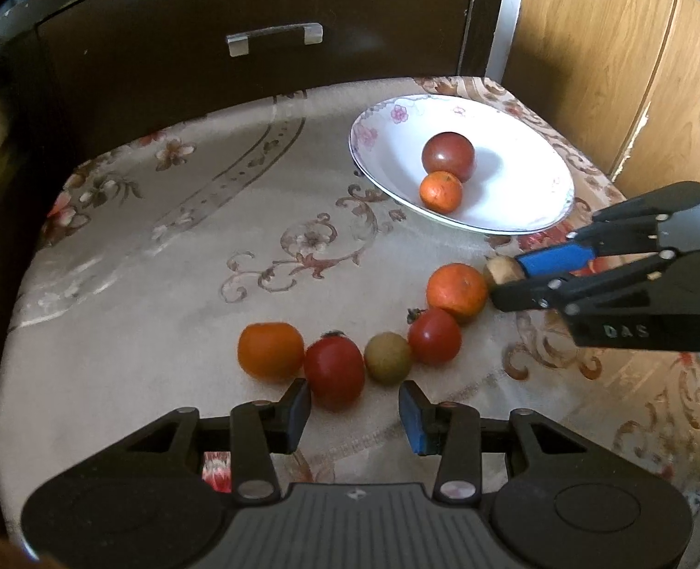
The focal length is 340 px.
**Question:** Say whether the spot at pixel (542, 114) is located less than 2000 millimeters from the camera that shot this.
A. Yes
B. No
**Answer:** A. Yes

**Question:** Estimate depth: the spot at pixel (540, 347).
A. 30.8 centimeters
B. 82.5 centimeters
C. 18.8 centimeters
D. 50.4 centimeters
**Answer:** C. 18.8 centimeters

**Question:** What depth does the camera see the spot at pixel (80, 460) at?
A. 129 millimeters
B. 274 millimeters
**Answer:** A. 129 millimeters

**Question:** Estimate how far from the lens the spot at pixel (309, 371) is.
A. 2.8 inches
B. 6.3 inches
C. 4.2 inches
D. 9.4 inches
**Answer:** B. 6.3 inches

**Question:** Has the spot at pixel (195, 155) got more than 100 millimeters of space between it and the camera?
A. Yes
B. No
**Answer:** A. Yes

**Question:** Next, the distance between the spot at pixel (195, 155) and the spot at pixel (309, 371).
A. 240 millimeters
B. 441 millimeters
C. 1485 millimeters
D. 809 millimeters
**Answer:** A. 240 millimeters

